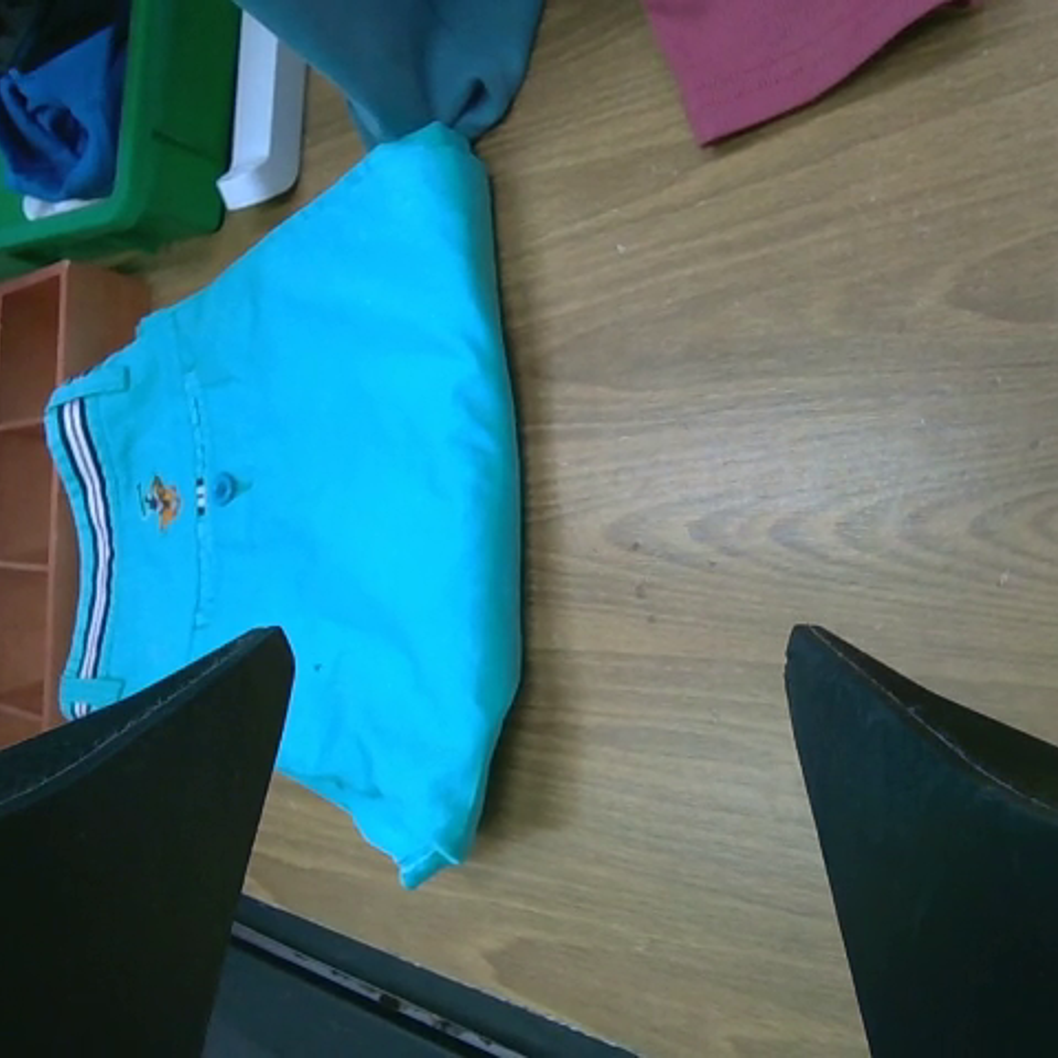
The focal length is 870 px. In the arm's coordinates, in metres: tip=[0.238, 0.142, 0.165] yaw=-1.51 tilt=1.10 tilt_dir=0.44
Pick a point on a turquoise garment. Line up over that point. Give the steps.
Turquoise garment: at (292, 461)
Where the gripper would land: (841, 632)
Gap right in the picture ≈ -0.238 m
Gap up in the picture ≈ 0.079 m
Picture right, in the arm's axes = (cos(yaw), sin(yaw)) = (cos(-1.51), sin(-1.51)) = (0.061, -0.998)
Picture up, in the arm's axes = (-sin(yaw), cos(yaw)) = (0.998, 0.061)
Move = gap right * picture right + gap up * picture up = -0.238 * (0.061, -0.998) + 0.079 * (0.998, 0.061) = (0.064, 0.242) m
Target = tip + move = (0.238, 0.142) + (0.064, 0.242) = (0.302, 0.384) m
Distance to move = sqrt(0.064^2 + 0.242^2) = 0.250 m
Lined up already (within 0.02 m)? 0.250 >= 0.02, so no
